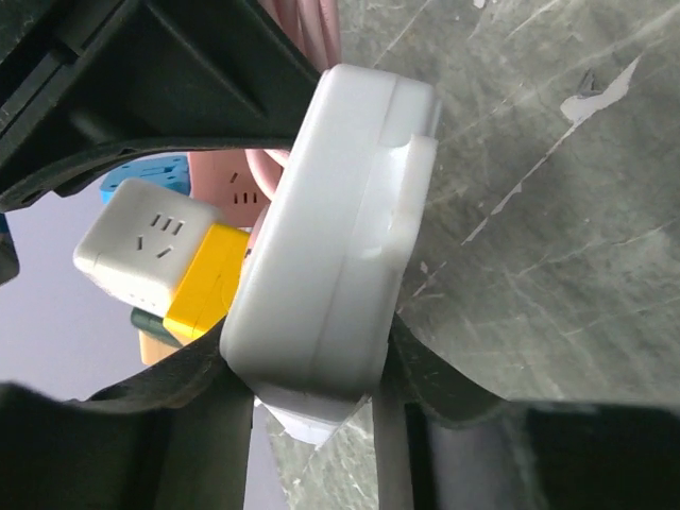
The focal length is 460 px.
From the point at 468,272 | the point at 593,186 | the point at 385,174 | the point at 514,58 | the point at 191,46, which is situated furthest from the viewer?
the point at 468,272

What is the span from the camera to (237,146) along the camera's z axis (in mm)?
157

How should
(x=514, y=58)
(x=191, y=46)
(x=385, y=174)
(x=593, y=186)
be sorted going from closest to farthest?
(x=385, y=174) → (x=191, y=46) → (x=593, y=186) → (x=514, y=58)

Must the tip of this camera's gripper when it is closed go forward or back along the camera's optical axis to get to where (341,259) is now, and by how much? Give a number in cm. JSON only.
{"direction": "back", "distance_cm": 5.2}

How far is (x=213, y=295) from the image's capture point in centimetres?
20.9

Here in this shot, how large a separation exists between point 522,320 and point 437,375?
0.143 m

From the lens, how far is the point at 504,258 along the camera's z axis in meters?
0.220

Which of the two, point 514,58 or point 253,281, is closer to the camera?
point 253,281

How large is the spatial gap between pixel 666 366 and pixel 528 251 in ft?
0.228

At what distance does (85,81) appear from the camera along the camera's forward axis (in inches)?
5.20

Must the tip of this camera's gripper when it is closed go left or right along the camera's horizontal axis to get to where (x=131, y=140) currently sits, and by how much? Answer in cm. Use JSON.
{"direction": "left", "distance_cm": 6.0}

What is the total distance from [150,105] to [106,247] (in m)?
0.102

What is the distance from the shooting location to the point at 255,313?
9.3 centimetres

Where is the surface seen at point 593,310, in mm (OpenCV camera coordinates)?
(101, 22, 182)

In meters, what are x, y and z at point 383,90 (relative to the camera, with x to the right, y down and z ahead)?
(0.010, -0.038, 0.108)

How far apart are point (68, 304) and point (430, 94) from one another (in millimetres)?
667

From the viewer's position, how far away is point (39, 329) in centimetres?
60.1

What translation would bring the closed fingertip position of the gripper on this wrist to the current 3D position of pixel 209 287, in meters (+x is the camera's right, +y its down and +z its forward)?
(-0.053, -0.003, 0.061)

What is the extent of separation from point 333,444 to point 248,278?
37.3cm

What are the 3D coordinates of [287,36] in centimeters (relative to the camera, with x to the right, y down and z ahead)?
(-1.7, -7.2, 15.1)

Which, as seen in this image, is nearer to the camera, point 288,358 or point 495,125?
point 288,358

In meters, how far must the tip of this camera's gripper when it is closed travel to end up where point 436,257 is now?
0.134

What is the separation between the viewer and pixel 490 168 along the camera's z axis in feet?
0.734

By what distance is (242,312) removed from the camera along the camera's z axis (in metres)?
0.093

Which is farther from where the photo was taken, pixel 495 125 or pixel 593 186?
pixel 495 125

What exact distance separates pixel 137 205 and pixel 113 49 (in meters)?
0.109

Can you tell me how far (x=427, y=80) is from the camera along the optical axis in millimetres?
259
